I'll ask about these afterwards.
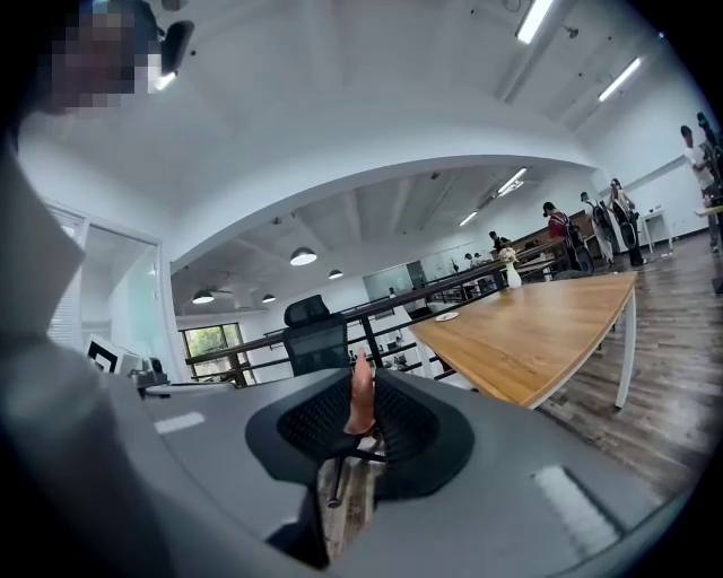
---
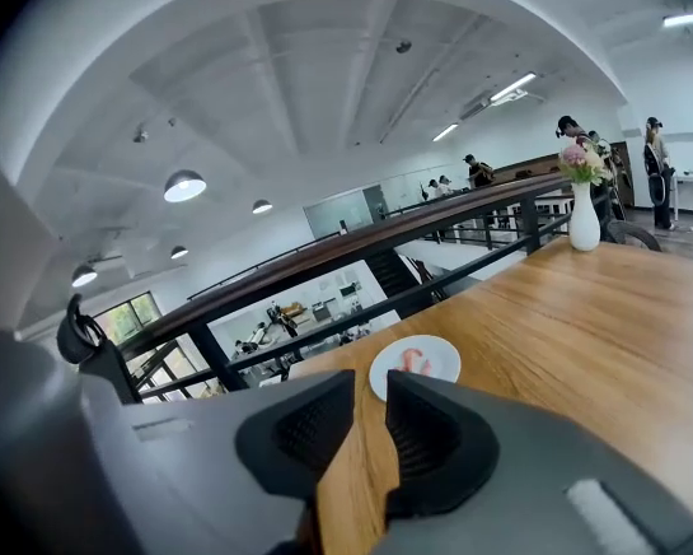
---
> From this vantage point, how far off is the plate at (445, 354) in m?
Roughly 0.29 metres
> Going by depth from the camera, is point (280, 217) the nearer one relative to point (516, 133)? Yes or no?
No
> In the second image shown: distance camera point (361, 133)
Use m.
Roughly 4.75 metres
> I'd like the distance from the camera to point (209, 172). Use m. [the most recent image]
Roughly 3.94 metres
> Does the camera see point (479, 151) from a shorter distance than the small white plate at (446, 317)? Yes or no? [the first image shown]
No
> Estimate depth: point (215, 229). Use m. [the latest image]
Roughly 5.18 metres
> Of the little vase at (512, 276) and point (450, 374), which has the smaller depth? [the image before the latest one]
The little vase at (512, 276)
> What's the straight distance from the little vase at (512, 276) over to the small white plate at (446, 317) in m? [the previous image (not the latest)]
Roughly 0.67 metres
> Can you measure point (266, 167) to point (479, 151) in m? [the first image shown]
Roughly 2.30 metres
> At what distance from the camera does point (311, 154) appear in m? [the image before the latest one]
Roughly 1.42 metres
